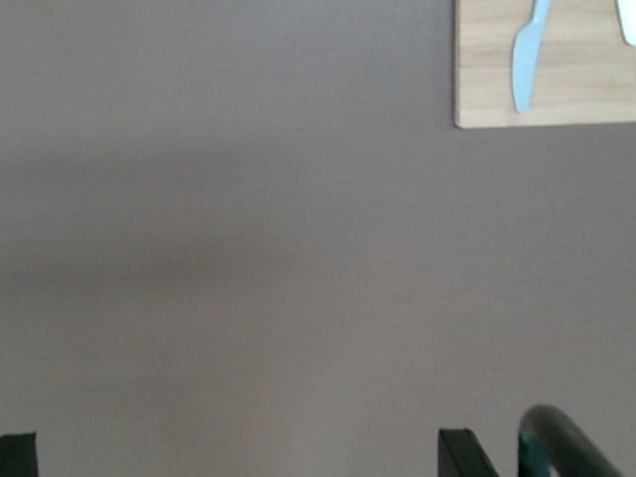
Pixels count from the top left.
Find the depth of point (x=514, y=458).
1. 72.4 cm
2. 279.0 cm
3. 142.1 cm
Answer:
1.
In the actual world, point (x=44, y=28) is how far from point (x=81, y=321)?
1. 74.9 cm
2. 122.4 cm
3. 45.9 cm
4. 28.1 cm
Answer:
4.
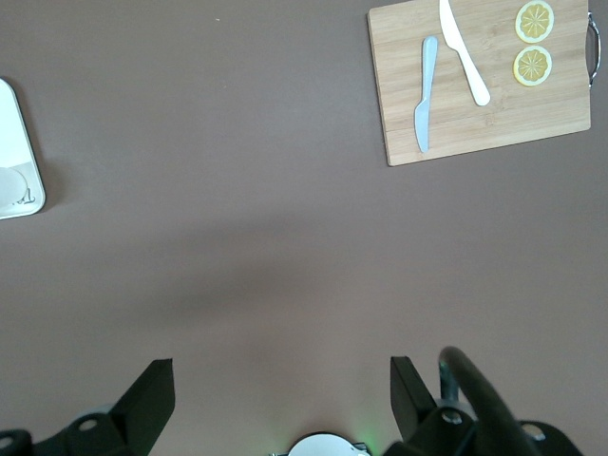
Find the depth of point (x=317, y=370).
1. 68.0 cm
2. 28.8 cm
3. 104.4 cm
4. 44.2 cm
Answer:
1.
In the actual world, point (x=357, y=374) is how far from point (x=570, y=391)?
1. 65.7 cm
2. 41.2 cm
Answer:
2.
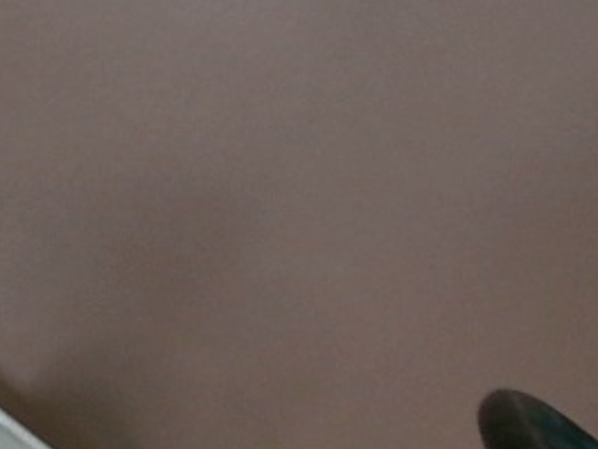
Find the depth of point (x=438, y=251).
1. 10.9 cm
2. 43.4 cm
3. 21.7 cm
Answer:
2.
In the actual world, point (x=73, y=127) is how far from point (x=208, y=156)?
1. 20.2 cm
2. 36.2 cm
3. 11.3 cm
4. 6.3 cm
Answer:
4.
